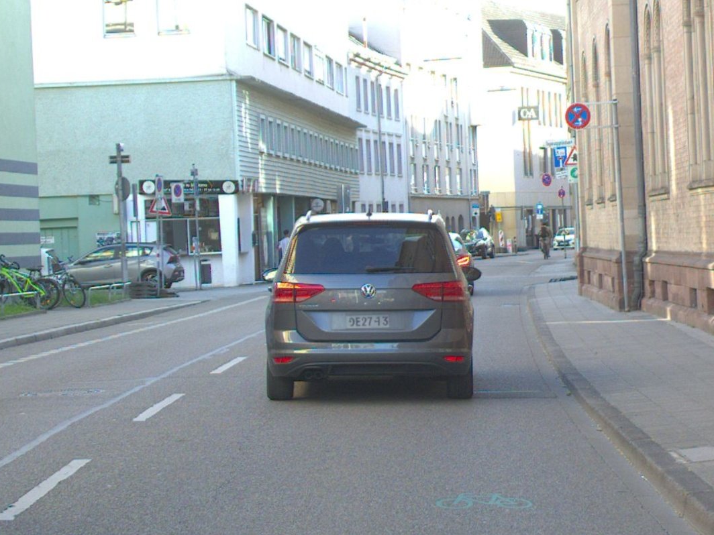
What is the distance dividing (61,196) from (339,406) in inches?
1523

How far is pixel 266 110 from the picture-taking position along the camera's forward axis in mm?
71582

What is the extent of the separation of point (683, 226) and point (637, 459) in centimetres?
1829

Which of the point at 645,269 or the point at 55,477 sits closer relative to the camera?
the point at 55,477

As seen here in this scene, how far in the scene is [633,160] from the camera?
124 feet

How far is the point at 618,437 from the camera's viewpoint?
16.4 m

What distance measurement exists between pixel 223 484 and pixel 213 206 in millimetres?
54632

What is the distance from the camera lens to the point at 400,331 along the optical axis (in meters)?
18.6

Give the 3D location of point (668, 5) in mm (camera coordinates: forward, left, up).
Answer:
(33604, -4577, 3821)

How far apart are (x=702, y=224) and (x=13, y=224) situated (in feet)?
81.8

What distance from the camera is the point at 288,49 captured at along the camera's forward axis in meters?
80.2

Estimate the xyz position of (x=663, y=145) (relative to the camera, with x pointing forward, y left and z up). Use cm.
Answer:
(3507, -469, 187)

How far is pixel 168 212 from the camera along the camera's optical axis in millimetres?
70578

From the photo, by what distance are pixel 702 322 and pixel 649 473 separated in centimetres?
1554

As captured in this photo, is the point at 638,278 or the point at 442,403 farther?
the point at 638,278

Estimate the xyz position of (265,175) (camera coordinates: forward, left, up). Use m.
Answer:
(70.36, 2.78, 2.80)

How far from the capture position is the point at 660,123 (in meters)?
35.0

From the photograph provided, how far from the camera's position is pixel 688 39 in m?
30.9

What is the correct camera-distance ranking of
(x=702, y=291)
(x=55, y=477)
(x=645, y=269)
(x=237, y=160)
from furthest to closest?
(x=237, y=160) > (x=645, y=269) > (x=702, y=291) > (x=55, y=477)

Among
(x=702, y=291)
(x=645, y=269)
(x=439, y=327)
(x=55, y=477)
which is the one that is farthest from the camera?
(x=645, y=269)

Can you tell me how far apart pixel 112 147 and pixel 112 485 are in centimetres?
5778

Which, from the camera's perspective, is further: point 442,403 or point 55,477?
point 442,403

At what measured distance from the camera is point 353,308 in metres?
18.6
